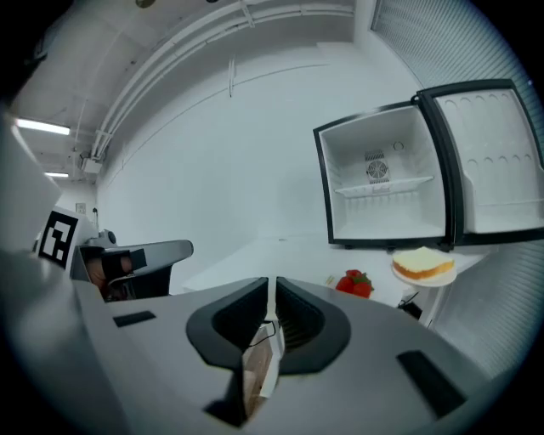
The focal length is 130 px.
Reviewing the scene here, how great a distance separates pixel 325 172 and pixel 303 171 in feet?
1.167

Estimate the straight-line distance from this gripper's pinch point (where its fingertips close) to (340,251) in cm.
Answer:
43.0

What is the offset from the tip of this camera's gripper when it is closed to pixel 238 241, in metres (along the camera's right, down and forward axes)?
(-0.243, 0.137, 0.823)

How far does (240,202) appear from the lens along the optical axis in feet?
2.979

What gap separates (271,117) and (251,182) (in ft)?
1.684

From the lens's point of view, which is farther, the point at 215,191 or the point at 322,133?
the point at 215,191

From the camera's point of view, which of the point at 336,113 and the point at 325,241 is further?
the point at 336,113

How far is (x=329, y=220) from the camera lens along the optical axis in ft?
1.487

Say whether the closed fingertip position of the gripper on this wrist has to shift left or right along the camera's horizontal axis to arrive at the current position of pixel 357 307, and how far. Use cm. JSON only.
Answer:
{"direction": "right", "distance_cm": 5.5}

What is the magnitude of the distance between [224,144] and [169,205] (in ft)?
2.817

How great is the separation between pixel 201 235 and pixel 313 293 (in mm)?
1154

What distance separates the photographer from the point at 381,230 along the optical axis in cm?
47.8

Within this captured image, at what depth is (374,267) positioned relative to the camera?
0.274 m

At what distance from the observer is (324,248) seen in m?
0.503

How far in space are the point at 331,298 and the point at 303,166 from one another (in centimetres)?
81.5

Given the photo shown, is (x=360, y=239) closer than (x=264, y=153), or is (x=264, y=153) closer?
(x=360, y=239)

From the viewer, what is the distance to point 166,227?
1.164 metres

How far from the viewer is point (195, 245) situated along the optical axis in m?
1.054

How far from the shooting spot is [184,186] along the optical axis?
1.058 meters

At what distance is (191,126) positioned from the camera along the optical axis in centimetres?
103.0

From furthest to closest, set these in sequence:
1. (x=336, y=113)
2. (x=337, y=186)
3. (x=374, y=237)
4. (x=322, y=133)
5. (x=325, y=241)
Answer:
(x=336, y=113) > (x=325, y=241) > (x=337, y=186) > (x=322, y=133) > (x=374, y=237)

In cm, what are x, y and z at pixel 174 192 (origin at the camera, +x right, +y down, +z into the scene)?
(-97.9, -24.0, 110.4)

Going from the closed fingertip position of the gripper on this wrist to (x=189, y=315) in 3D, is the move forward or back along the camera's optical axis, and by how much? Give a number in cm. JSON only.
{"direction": "back", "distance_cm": 5.9}

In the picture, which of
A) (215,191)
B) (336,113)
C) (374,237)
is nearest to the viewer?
(374,237)

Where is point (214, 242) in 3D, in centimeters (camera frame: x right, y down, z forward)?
(-47.0, 21.7, 99.2)

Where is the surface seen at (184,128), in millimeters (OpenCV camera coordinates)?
(-929, -936, 1059)

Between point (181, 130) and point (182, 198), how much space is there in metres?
0.778
